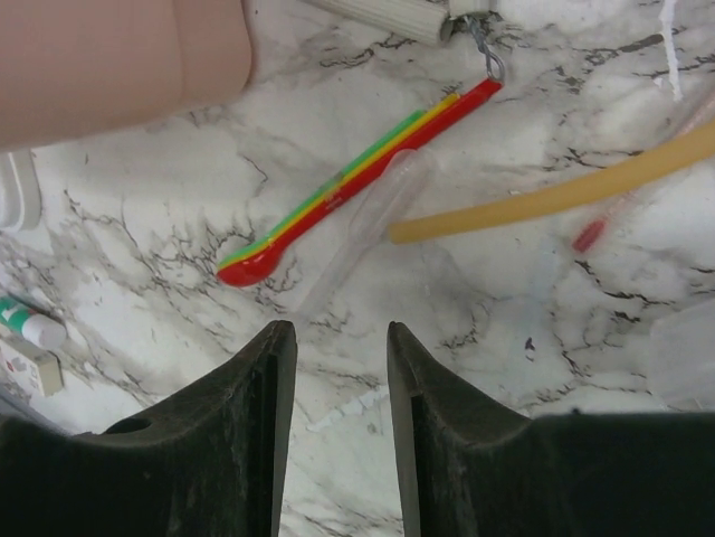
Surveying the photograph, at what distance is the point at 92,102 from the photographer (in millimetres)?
123

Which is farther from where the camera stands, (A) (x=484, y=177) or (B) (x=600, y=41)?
(A) (x=484, y=177)

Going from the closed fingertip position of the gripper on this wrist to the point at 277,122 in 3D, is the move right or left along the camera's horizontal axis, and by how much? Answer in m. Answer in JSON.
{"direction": "left", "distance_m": 0.025}

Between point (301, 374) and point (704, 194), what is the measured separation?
0.552ft

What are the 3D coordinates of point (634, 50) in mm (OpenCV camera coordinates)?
(69, -54, 120)

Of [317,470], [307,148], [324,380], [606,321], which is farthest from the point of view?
[317,470]

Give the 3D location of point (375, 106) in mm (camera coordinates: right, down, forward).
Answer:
(6, -54, 162)

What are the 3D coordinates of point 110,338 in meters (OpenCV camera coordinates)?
(-0.160, 0.045, 0.311)

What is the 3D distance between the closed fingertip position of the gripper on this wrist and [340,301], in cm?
4.9

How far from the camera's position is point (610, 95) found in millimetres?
126

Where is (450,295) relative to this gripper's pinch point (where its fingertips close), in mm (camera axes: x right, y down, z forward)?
(38, -10, 21)

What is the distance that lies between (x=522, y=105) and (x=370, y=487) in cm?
17.7

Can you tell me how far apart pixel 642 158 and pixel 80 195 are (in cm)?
27.6

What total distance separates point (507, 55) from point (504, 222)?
0.048 metres

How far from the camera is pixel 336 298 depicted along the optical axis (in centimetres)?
19.8

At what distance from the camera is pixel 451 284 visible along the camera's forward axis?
16.8cm

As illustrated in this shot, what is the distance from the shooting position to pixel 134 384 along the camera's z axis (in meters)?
0.314

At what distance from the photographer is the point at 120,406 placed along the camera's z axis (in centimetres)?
33.6

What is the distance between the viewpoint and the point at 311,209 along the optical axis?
0.605ft

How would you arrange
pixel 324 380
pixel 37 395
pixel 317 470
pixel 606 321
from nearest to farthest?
pixel 606 321
pixel 324 380
pixel 317 470
pixel 37 395

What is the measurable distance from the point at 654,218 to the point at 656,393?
54 millimetres

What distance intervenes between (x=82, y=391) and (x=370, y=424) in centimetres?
26.1

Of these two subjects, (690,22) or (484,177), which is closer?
(690,22)

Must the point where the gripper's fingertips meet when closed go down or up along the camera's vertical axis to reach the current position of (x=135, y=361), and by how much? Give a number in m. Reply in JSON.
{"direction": "down", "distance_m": 0.039}

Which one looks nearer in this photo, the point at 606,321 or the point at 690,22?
the point at 690,22

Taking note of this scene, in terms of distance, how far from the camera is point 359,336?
19.8cm

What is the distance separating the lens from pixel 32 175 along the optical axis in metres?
0.292
